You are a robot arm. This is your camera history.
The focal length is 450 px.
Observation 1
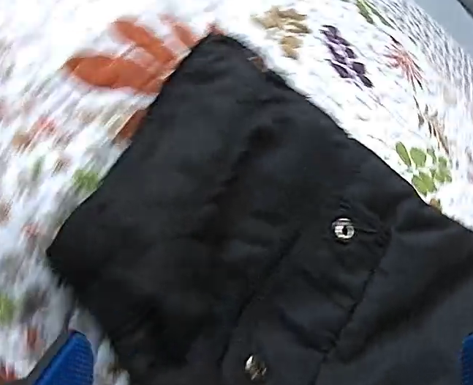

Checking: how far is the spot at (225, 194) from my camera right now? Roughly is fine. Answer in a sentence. Along the camera's viewing axis, the spot at (225, 194) is 18 cm out.
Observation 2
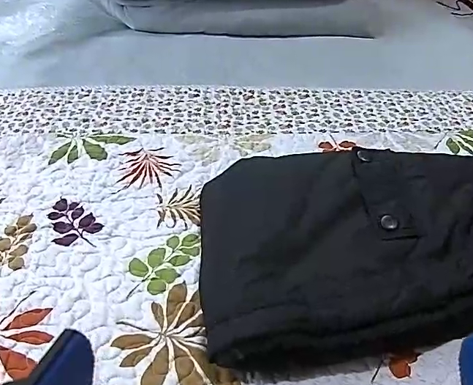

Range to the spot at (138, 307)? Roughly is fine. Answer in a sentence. In this image, the depth of the spot at (138, 307) is roughly 41 cm.
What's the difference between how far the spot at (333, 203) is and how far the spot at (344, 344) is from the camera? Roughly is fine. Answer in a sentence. The difference in camera distance, the spot at (333, 203) minus the spot at (344, 344), is 9 cm.
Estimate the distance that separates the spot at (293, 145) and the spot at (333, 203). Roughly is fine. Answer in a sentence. A straight line from the spot at (293, 145) to the spot at (333, 203) would be 24 cm long.
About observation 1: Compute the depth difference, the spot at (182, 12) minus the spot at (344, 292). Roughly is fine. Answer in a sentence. Along the optical axis, the spot at (182, 12) is offset behind the spot at (344, 292) by 12 cm.
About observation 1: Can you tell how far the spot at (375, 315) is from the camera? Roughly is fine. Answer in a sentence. From the look of it, the spot at (375, 315) is 20 cm from the camera.
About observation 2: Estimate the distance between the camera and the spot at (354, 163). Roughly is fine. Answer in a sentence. The picture puts the spot at (354, 163) at a depth of 46 cm.
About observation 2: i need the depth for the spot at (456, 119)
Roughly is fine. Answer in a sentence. The camera sees the spot at (456, 119) at a depth of 74 cm.
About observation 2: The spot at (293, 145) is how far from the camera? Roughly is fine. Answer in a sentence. The camera sees the spot at (293, 145) at a depth of 66 cm.
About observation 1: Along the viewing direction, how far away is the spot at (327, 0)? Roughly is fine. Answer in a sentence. From the look of it, the spot at (327, 0) is 47 cm from the camera.
